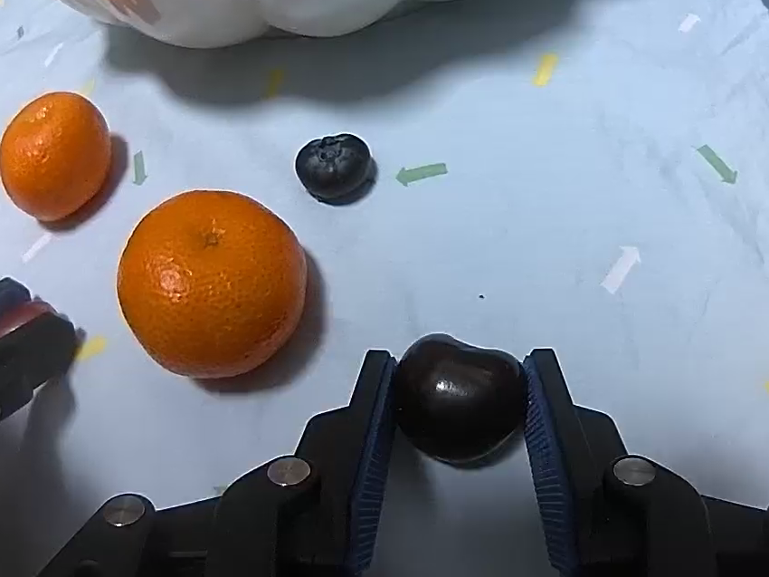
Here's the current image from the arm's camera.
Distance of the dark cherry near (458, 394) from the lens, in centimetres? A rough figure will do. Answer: 11
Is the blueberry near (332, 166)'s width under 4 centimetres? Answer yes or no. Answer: yes
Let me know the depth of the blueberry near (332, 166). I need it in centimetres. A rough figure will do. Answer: 15
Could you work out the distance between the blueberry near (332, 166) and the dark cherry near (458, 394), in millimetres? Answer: 76
